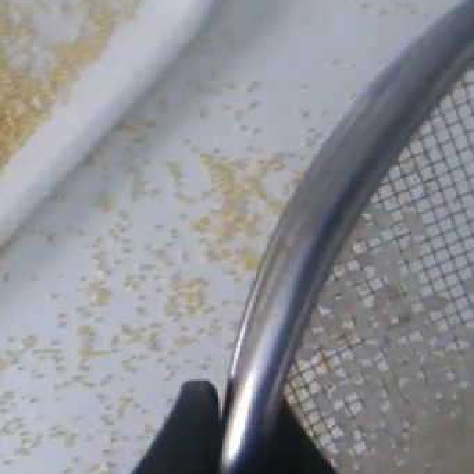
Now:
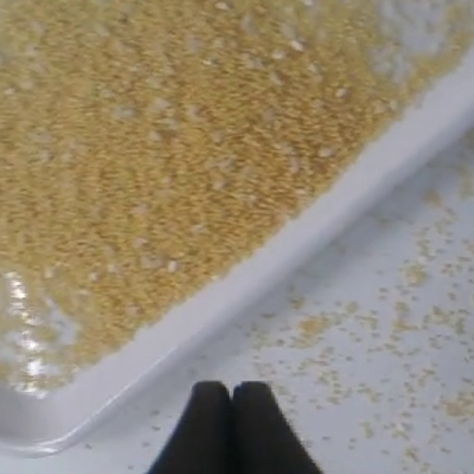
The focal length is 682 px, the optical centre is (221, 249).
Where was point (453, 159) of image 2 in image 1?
[117, 157]
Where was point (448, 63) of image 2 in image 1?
[87, 51]
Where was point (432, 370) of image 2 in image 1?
[131, 397]
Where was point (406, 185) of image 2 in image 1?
[70, 192]
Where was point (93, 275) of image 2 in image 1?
out of view
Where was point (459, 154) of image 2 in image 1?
[122, 152]
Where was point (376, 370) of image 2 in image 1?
[69, 408]
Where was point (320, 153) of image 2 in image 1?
out of view
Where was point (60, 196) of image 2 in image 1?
out of view
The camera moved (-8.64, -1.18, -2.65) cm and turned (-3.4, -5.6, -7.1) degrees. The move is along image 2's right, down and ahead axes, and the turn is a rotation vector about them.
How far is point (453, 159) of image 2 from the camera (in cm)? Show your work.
Match in image 1: (117, 157)
Lens distortion: small
Without the rotation = (117, 157) rotated by (3.4, 5.6, 7.1) degrees = (198, 108)
Shift in x = 198 − 453 = -255 px
Pixels from centre = 198 − 221 = -23 px
Depth = (focal length × move right − pixels from centre × move ahead) ÷ shift = (682 × (-8.64) − (-23) × (-2.65)) ÷ (-255) = (-5892.48 − 60.95) ÷ (-255) = -5953.43 ÷ (-255) = 23.3 cm
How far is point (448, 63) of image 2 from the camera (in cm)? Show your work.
Match in image 1: (87, 51)
Lens distortion: small
Without the rotation = (87, 51) rotated by (3.4, 5.6, 7.1) degrees = (181, -2)
Shift in x = 181 − 448 = -267 px
Pixels from centre = 181 − 221 = -40 px
Depth = (focal length × move right − pixels from centre × move ahead) ÷ shift = (682 × (-8.64) − (-40) × (-2.65)) ÷ (-267) = (-5892.48 − 106) ÷ (-267) = -5998.48 ÷ (-267) = 22.5 cm
